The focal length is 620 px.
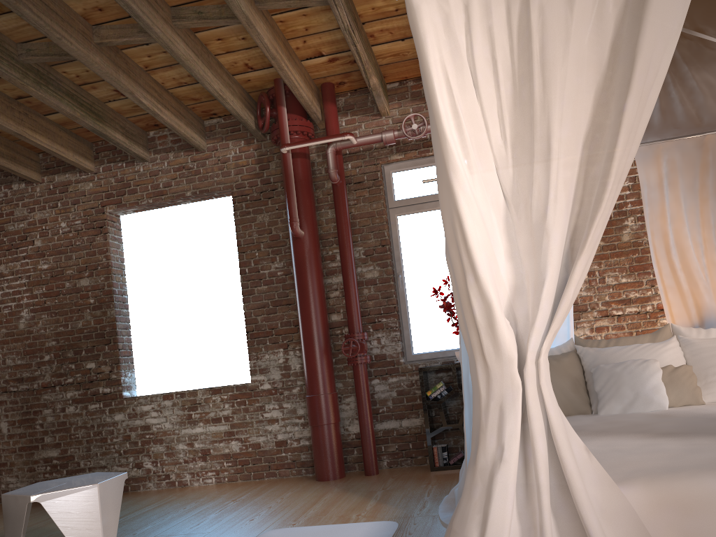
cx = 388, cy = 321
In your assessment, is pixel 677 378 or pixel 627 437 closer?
pixel 627 437

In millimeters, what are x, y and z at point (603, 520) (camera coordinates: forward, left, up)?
(1747, -610, -563)

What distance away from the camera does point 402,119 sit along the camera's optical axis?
545cm

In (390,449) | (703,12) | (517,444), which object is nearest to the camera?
(517,444)

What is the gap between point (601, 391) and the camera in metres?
3.43

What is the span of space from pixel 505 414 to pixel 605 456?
29.1 inches

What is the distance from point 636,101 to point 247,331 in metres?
4.45

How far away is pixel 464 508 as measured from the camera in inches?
70.5

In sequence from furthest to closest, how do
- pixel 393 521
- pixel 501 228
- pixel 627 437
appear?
pixel 393 521 → pixel 627 437 → pixel 501 228

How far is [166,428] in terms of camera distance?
226 inches

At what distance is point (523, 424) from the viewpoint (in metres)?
1.83

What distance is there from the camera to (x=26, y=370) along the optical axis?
238 inches

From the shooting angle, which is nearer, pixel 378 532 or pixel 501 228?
pixel 501 228

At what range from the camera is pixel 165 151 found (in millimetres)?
5853

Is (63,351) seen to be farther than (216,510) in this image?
Yes

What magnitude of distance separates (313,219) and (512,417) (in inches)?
153

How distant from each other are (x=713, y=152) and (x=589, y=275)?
1526 mm

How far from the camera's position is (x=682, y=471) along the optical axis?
74.1 inches

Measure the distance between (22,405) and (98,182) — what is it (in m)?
2.30

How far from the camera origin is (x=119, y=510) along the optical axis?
3.39 m

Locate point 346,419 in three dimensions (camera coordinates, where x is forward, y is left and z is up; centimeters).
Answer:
(544, 37, -86)

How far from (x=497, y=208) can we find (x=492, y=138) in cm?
21

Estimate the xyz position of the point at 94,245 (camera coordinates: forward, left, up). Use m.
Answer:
(5.95, 2.84, 0.74)
